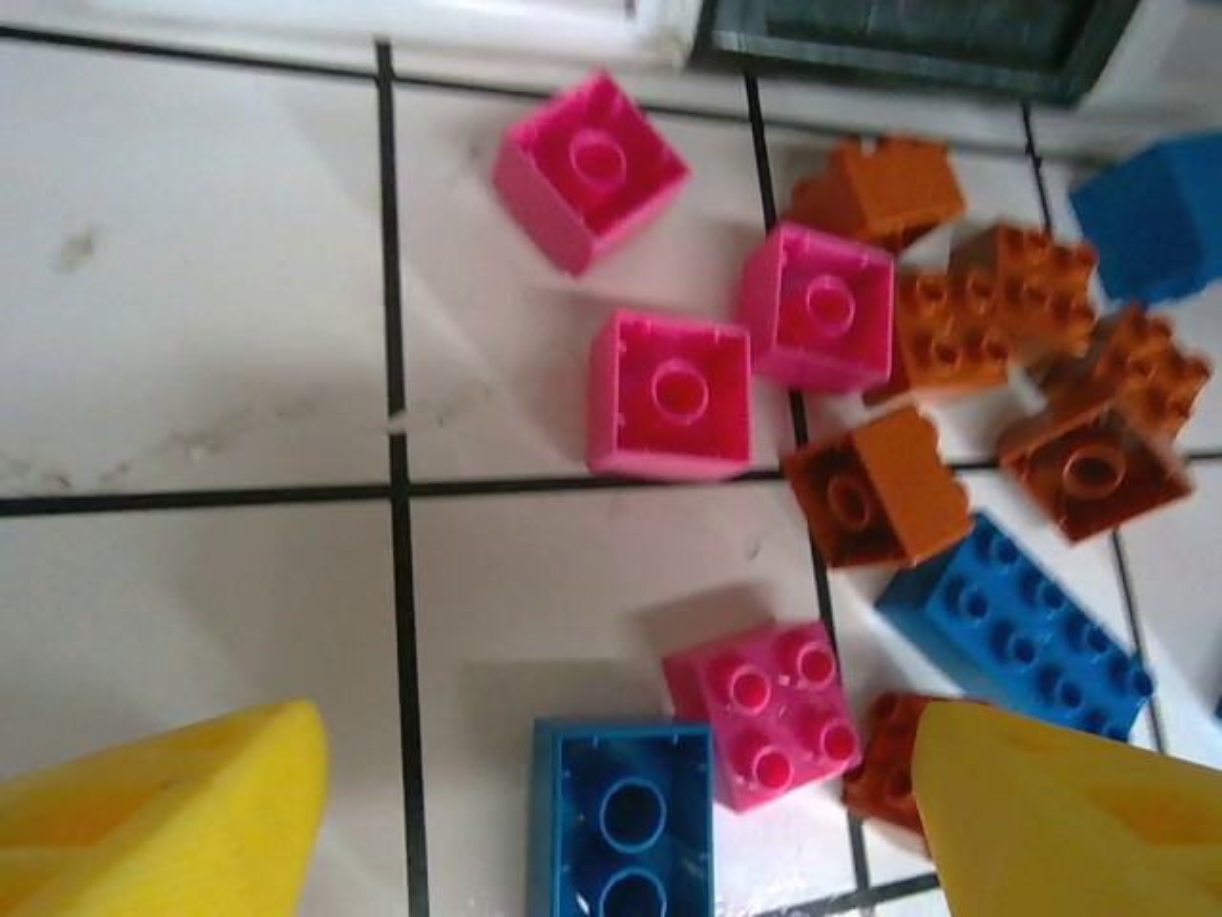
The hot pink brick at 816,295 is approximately 37 millimetres in width.
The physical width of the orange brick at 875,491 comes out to 36 millimetres.
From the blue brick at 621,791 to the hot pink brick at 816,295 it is 119 millimetres.
